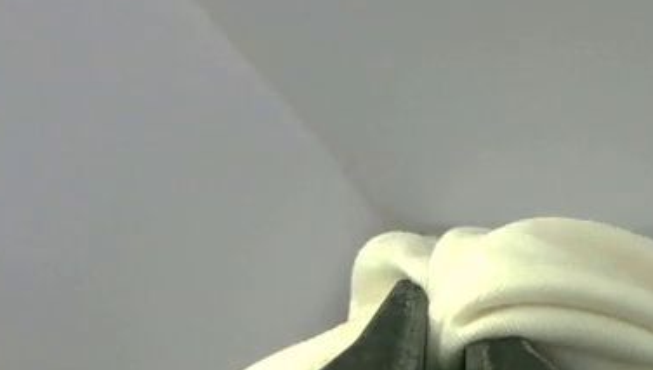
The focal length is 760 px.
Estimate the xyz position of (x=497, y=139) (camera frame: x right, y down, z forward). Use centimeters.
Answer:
(19.7, -5.2, 84.5)

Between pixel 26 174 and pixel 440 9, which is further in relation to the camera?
pixel 26 174

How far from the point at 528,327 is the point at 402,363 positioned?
25 millimetres

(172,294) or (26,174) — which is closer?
(26,174)

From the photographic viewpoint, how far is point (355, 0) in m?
0.78

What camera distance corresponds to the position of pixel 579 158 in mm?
795

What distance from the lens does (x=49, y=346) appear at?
817mm

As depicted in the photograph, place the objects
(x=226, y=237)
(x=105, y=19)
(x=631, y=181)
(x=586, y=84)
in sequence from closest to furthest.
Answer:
(x=586, y=84) < (x=631, y=181) < (x=105, y=19) < (x=226, y=237)

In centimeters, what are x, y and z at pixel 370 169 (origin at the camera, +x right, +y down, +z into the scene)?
(6.4, -2.1, 103.6)

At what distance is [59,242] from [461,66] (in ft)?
1.48

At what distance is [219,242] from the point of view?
3.120 ft

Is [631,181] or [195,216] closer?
[631,181]

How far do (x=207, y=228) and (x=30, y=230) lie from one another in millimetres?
200

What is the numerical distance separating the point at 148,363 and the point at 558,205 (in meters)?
0.51

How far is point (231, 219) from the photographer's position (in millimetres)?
961

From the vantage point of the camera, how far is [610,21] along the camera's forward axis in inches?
24.80

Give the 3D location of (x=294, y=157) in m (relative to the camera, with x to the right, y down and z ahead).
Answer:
(-0.038, -0.036, 1.028)

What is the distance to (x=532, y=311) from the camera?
0.375ft

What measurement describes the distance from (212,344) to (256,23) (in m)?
0.39

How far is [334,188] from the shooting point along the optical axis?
106.8 centimetres

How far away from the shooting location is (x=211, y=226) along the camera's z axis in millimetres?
942

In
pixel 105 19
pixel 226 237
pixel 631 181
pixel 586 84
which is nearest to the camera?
pixel 586 84

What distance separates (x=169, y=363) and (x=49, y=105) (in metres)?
0.31
